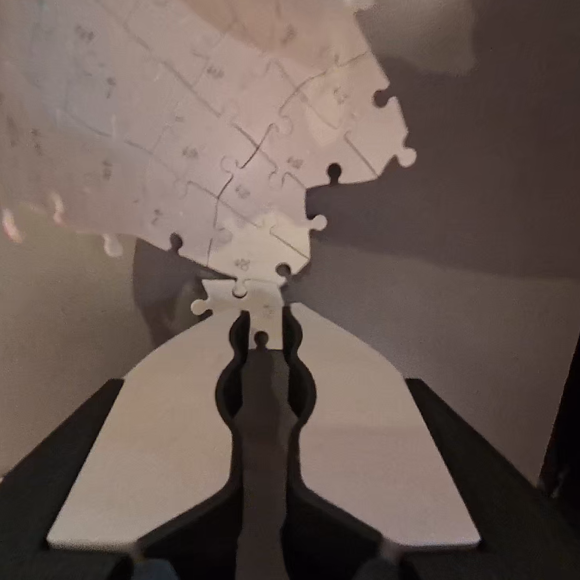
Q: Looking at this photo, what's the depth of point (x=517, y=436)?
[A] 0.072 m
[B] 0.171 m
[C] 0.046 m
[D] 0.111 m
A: [B]
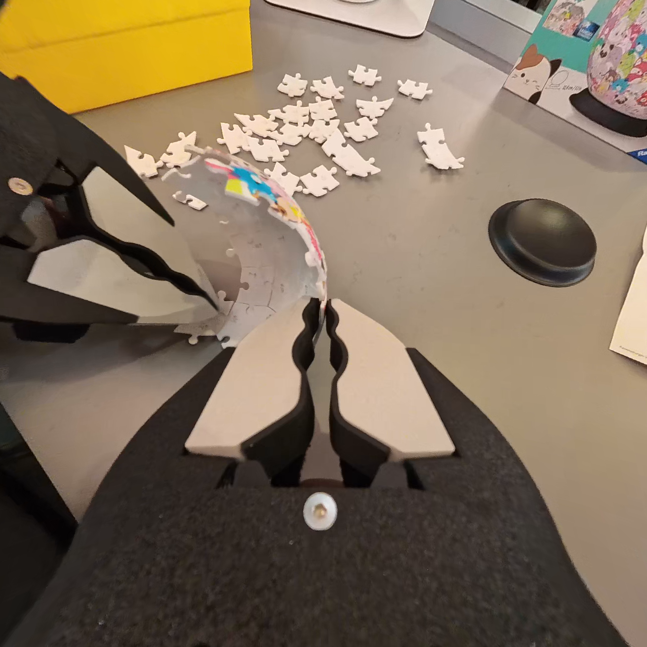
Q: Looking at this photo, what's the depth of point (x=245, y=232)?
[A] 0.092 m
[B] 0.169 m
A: [B]
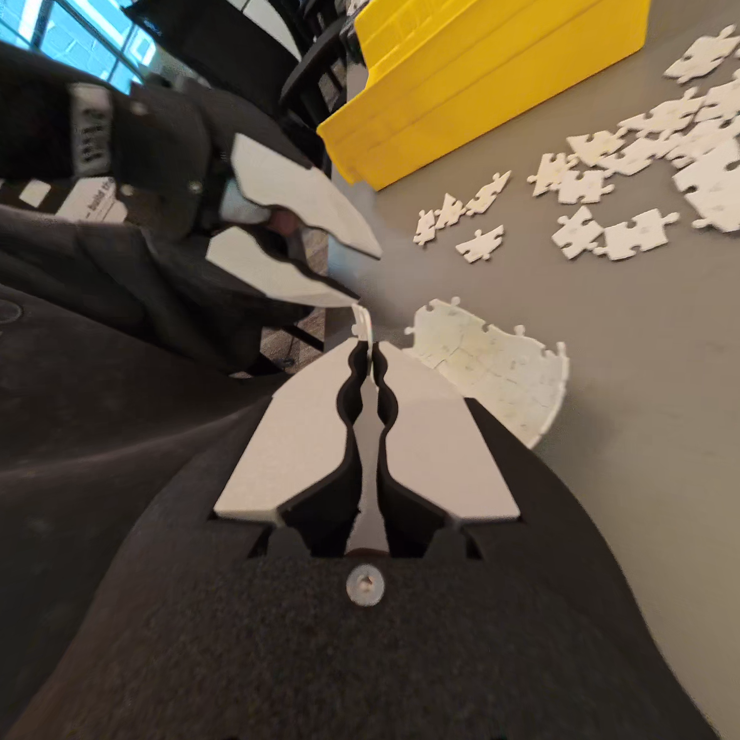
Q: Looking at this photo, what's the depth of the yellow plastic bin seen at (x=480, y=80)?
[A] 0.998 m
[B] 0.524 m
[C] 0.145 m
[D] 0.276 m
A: [D]
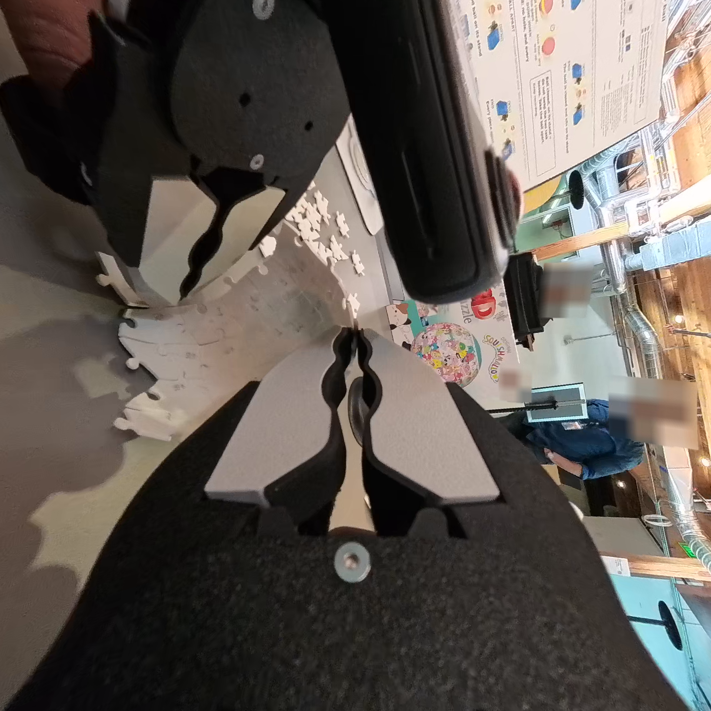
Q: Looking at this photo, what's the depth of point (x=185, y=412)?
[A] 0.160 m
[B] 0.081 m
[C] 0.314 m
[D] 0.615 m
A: [A]
